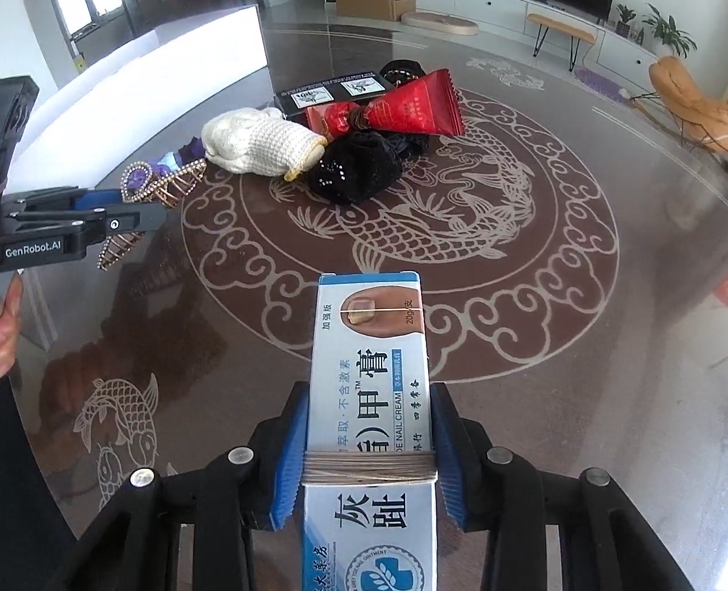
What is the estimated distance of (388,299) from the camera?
0.432 ft

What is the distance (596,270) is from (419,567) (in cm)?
21.0

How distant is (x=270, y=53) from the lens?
1.419 ft

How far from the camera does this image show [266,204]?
0.233 meters

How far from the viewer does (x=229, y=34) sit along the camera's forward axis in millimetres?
318

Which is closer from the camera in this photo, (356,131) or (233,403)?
(233,403)

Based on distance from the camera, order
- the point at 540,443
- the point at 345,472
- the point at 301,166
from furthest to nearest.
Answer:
1. the point at 301,166
2. the point at 540,443
3. the point at 345,472

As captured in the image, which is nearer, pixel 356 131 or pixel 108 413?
pixel 108 413

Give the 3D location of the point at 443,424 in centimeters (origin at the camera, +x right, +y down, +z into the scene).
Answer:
(2.3, 3.8, 9.3)

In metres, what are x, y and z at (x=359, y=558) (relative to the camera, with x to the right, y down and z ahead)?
(-0.002, 0.077, 0.077)

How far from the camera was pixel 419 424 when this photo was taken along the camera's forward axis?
4.06 inches

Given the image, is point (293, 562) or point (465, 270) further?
point (465, 270)

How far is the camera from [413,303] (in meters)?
0.130

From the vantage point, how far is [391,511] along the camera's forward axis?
8.7 cm

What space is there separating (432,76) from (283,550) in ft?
0.889

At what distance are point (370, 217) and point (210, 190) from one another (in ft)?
0.452

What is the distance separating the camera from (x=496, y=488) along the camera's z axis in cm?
6.7

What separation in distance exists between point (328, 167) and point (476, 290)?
0.119 meters

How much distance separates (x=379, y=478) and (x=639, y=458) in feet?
0.526

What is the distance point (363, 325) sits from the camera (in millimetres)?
126

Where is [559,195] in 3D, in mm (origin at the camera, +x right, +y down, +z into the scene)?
(156, -81, 229)

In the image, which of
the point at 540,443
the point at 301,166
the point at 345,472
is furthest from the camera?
the point at 301,166

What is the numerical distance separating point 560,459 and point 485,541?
0.184ft
